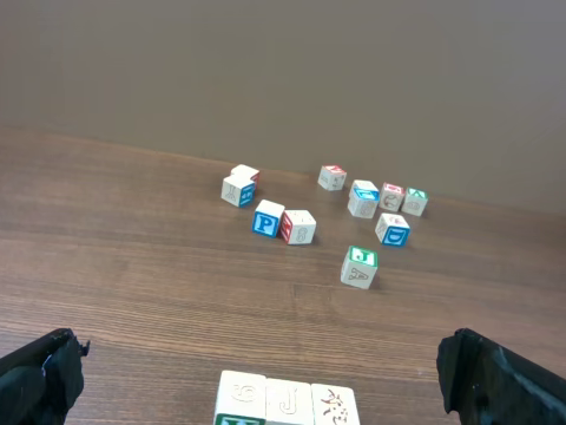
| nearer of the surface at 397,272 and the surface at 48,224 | the surface at 48,224 |
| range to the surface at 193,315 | 0.324m |
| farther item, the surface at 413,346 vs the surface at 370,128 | the surface at 370,128 |
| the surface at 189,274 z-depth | 0.368m |
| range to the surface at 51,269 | 0.333m |
